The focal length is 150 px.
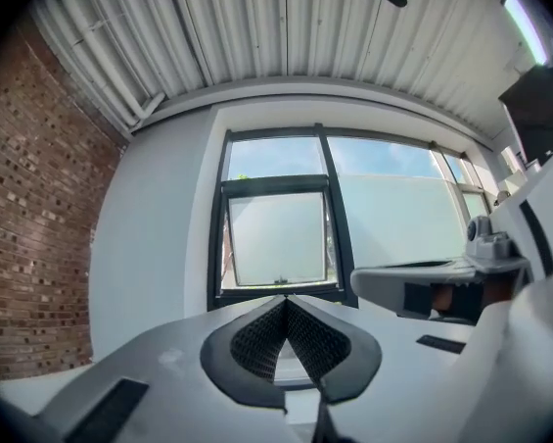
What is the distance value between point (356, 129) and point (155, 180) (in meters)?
1.99

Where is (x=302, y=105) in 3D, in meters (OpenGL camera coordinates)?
(0.235, 1.075, -1.153)

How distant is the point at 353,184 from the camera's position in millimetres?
1194

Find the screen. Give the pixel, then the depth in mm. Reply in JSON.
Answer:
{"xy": [275, 237], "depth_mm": 1253}

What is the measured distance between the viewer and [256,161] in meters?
1.36

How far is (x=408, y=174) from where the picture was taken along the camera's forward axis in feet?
4.00

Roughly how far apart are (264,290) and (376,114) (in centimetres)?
193.1

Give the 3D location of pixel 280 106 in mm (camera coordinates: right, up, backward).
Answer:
(28, 1061, -1167)

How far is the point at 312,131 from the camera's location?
4.572 ft

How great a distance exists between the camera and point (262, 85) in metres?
1.05

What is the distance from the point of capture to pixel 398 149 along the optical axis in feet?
4.40

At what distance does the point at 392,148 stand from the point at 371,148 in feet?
1.10

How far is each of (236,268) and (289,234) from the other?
1.826ft

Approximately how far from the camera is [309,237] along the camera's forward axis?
124.2 centimetres

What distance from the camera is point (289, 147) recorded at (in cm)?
139.4

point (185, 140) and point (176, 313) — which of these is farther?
point (185, 140)

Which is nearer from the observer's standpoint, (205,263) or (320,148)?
(205,263)
